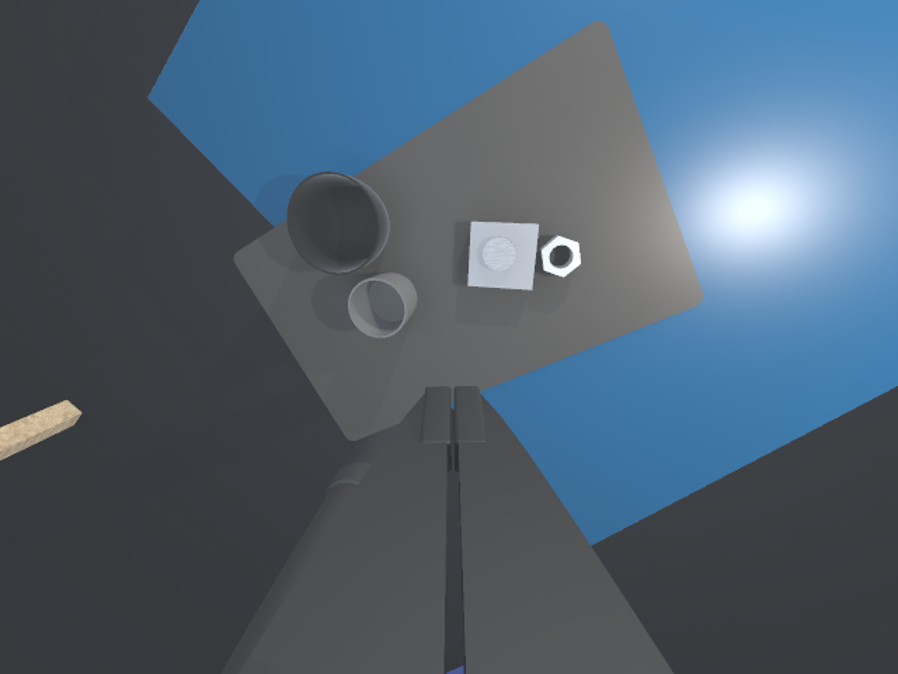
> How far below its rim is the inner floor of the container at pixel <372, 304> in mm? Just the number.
52
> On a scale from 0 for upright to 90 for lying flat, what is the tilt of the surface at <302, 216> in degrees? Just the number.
6
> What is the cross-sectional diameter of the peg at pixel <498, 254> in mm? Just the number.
35
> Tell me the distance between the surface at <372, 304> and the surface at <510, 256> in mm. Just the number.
179
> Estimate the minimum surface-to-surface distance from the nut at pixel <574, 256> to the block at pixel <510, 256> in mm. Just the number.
5
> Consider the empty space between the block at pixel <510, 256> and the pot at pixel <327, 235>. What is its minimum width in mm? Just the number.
91
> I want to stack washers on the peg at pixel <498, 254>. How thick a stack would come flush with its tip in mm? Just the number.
7
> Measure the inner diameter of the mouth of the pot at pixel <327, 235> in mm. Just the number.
99
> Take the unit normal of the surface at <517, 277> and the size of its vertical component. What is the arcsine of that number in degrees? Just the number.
90
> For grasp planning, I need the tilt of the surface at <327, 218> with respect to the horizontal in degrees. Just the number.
2
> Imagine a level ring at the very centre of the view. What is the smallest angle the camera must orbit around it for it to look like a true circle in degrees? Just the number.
21
